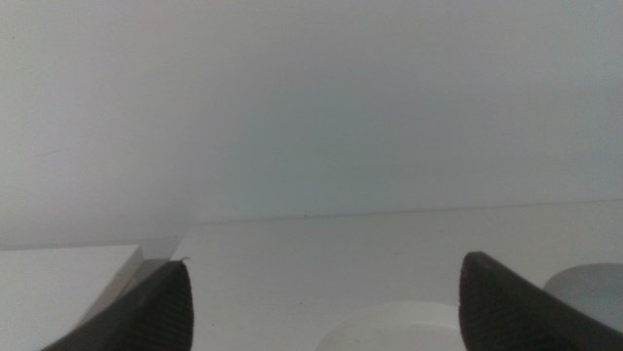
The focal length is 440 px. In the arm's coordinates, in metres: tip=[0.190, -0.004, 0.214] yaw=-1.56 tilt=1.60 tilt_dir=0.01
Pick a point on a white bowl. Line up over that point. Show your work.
White bowl: pixel (395, 327)
Where the gripper would land: below the picture
Gap right in the picture ≈ 0.062 m
Gap up in the picture ≈ 0.229 m
Picture right, in the arm's axes = (cos(yaw), sin(yaw)) = (cos(-1.56), sin(-1.56)) = (0.011, -1.000)
Picture up, in the arm's axes = (-sin(yaw), cos(yaw)) = (1.000, 0.011)
Move = gap right × picture right + gap up × picture up = 0.062 × (0.011, -1.000) + 0.229 × (1.000, 0.011) = (0.230, -0.059) m
Goal = tip + move = (0.190, -0.004) + (0.230, -0.059) = (0.420, -0.063) m
Distance to move = √(0.230² + (-0.059)²) = 0.237 m
Already lined up (within 0.02 m)? 0.237 ≥ 0.02, so no
